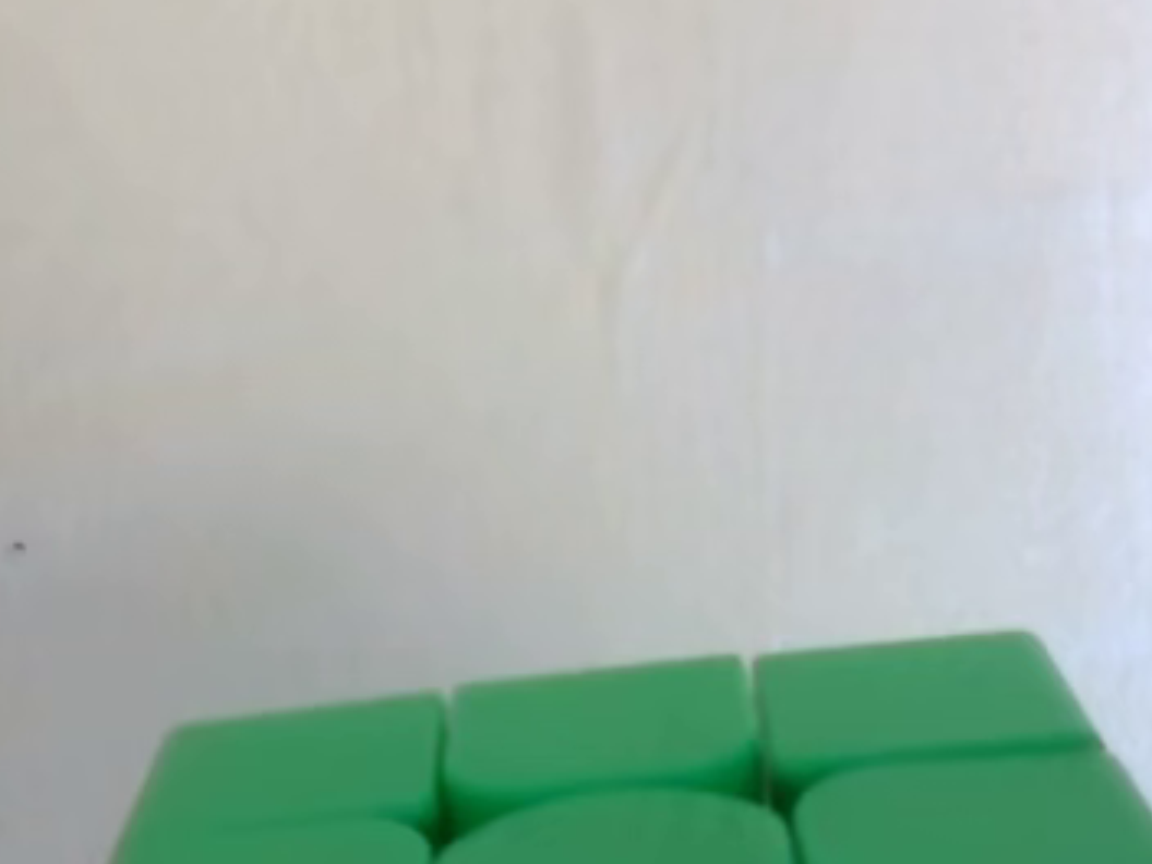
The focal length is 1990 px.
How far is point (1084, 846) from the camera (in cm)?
9.7
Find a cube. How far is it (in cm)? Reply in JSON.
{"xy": [535, 738], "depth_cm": 11.9}
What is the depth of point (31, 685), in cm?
34.2
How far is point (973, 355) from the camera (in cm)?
47.7
